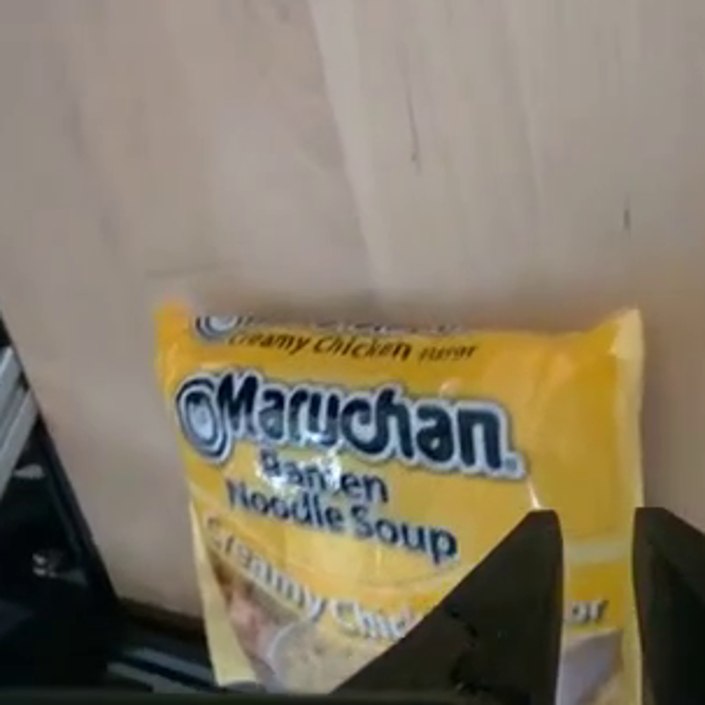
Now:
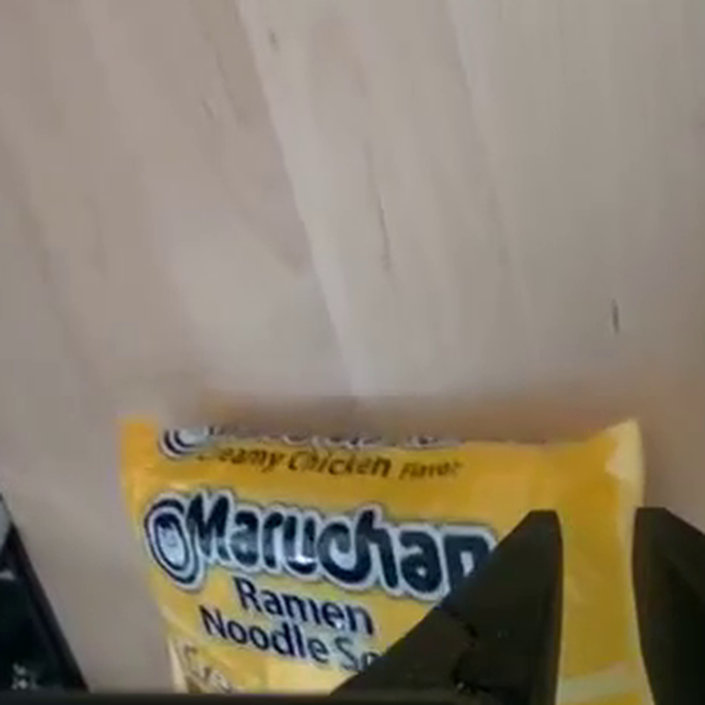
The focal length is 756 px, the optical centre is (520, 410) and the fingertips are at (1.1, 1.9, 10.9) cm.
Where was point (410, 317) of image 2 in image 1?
[434, 214]
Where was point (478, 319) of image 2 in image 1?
[498, 218]
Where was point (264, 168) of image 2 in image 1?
[300, 66]
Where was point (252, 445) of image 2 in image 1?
[280, 331]
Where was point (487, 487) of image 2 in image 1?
[499, 368]
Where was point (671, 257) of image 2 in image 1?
[683, 162]
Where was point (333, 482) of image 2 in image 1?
[356, 364]
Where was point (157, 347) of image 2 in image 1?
[186, 238]
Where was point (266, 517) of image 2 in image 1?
[292, 395]
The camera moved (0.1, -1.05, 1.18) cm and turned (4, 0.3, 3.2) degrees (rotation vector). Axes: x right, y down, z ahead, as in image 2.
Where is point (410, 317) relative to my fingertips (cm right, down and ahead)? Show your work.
Same point in image 1: (434, 214)
Lens distortion: small
Corrected for the turn = (434, 214) rotated by (-4, -0.3, -3.2) degrees = (422, 274)
Shift in y = 274 - 317 = -43 px
Pixels from centre = 274 - 410 = -136 px
Depth = (focal length * move down - pixels from centre * move ahead) / shift = (756 * (-1.05) - (-136) * 1.18) / (-43) = (-793.8 - (-160.48)) / (-43) = -633.32 / (-43) = 14.7 cm
Right of the camera = (x - centre x) * depth / focal length = (410 - 520) * 14.7 / 756 = -2.1 cm
Down from the camera = (y - centre y) * depth / focal length = (317 - 410) * 14.7 / 756 = -1.8 cm
From the fingertips = (right, down, depth) - fingertips = (-2.1, -1.8, 14.7) - (1.1, 1.9, 10.9) = (-3.2, -3.7, 3.8) cm
If I closed now, would that point be between the fingertips? no
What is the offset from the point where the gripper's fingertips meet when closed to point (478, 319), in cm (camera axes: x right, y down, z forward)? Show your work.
Same point in image 1: (498, 218)
Lens distortion: small
Corrected for the turn = (498, 218) rotated by (-4, -0.3, -3.2) degrees = (485, 275)
Shift in y = 275 - 319 = -44 px
Pixels from centre = 275 - 410 = -135 px
Depth = (focal length * move down - pixels from centre * move ahead) / shift = (756 * (-1.05) - (-135) * 1.18) / (-44) = (-793.8 - (-159.3)) / (-44) = -634.5 / (-44) = 14.4 cm
Right of the camera = (x - centre x) * depth / focal length = (478 - 520) * 14.4 / 756 = -0.8 cm
Down from the camera = (y - centre y) * depth / focal length = (319 - 410) * 14.4 / 756 = -1.7 cm
From the fingertips = (right, down, depth) - fingertips = (-0.8, -1.7, 14.4) - (1.1, 1.9, 10.9) = (-1.9, -3.6, 3.5) cm
If I closed now, would that point be between the fingertips? no
